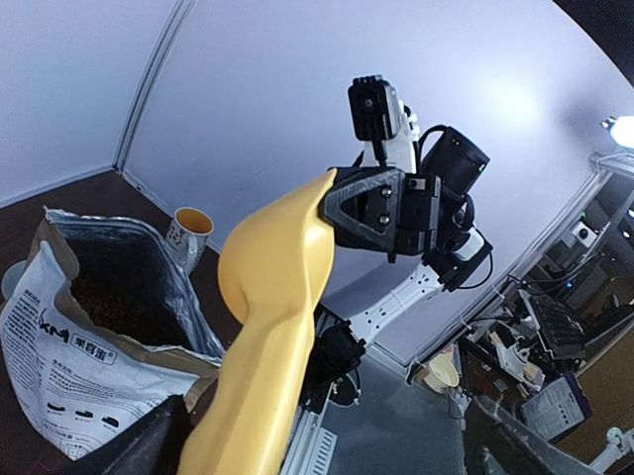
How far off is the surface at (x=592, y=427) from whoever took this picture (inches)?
About 69.0 inches.
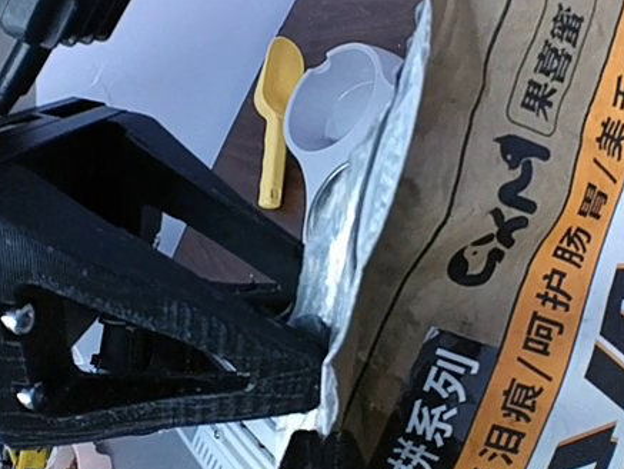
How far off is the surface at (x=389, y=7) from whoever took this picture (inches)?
About 21.7 inches.
